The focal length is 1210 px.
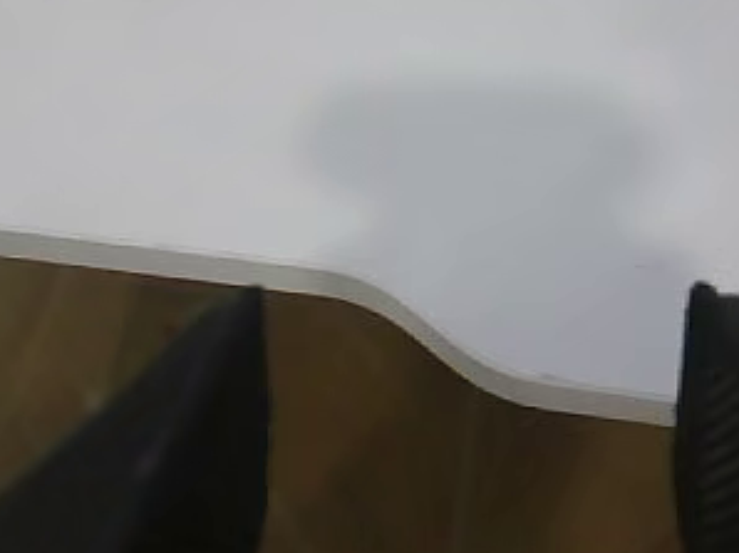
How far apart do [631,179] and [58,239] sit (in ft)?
0.54

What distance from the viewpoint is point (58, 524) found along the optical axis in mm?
84

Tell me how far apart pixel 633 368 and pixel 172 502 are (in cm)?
25.0

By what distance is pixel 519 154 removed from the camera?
35.8 cm

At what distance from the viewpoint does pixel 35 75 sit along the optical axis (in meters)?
0.38

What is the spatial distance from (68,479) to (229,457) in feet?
0.07

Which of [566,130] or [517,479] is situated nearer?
[566,130]

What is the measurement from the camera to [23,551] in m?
0.08

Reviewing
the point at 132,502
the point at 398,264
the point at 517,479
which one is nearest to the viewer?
the point at 132,502

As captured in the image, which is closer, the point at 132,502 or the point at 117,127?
the point at 132,502

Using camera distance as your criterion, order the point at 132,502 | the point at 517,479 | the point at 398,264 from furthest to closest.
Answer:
1. the point at 517,479
2. the point at 398,264
3. the point at 132,502

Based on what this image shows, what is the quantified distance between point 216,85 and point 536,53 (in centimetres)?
10.0

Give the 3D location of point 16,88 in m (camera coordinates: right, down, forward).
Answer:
(-0.107, -0.058, 0.379)

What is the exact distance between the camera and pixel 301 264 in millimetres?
347

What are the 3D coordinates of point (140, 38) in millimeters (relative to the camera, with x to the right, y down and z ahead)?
(-72, -75, 385)

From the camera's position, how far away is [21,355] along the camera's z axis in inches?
48.79

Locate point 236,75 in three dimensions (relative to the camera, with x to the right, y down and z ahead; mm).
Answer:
(-41, -62, 376)

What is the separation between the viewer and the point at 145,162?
1.194 feet

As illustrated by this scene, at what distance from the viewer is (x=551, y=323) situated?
1.096 ft

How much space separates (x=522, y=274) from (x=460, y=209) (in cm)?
2.7

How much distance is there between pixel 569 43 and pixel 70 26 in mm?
158

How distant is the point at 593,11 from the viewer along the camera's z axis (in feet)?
1.25

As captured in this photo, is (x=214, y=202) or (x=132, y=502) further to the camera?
(x=214, y=202)
